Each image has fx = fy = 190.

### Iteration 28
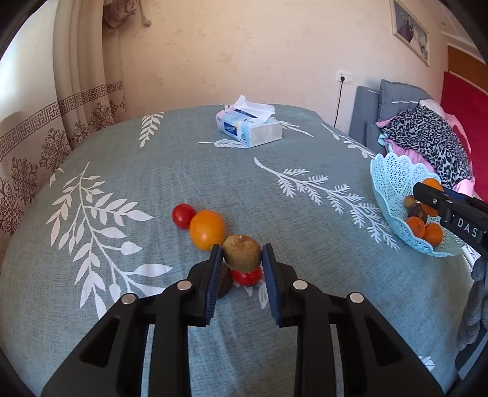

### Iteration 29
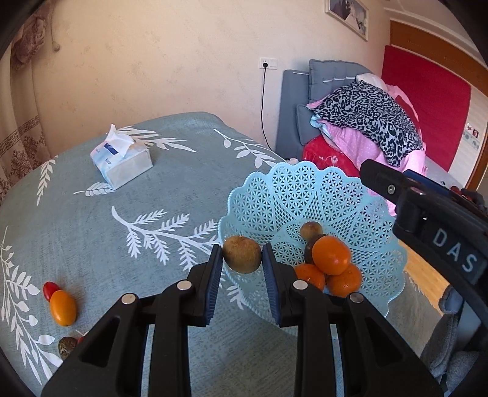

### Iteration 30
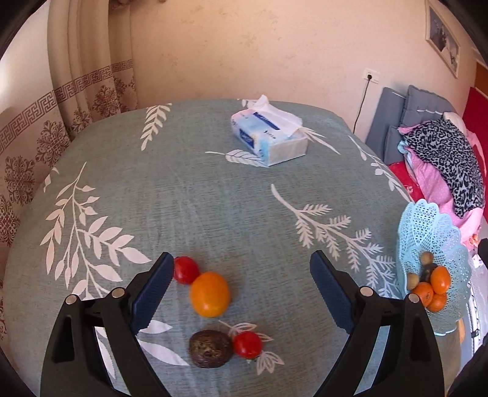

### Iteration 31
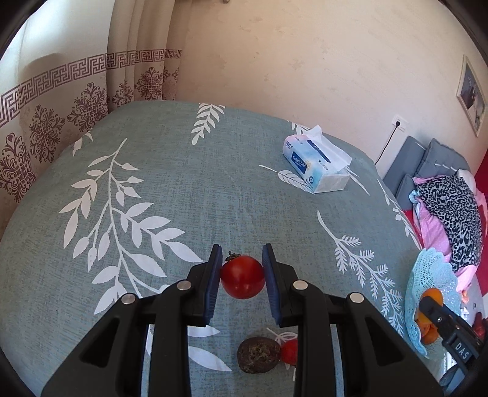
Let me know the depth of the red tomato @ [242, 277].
0.104 m.

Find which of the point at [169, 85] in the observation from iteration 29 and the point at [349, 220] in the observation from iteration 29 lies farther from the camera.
The point at [169, 85] in the observation from iteration 29.

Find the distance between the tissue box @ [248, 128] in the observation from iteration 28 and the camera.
0.325 m.

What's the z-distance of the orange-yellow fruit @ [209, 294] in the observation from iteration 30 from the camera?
0.146 m.

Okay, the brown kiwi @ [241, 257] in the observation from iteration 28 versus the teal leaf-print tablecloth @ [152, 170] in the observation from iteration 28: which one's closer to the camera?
The brown kiwi.

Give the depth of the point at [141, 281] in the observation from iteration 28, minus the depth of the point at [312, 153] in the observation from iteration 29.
-1.159 m.

